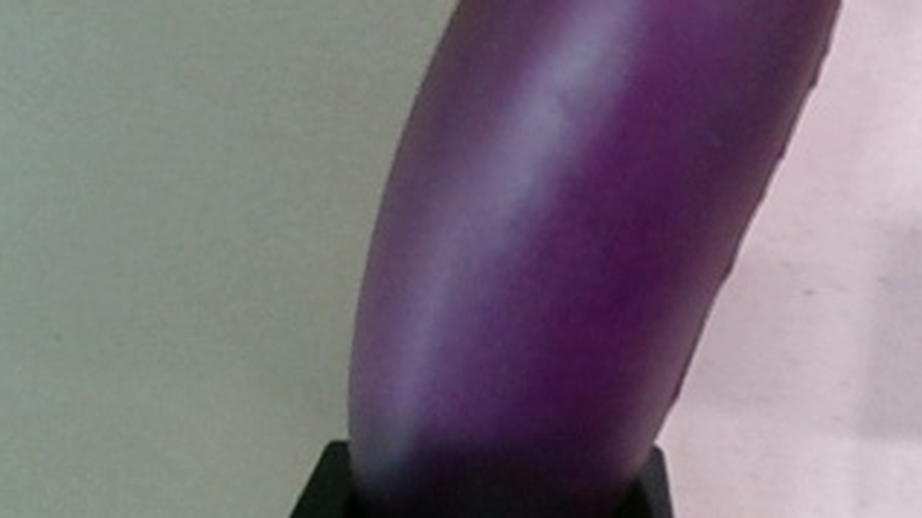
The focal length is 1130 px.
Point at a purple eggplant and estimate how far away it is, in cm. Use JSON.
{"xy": [620, 77], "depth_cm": 9.6}
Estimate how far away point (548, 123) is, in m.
0.098
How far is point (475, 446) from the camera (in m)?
0.114
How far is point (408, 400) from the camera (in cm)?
11.5
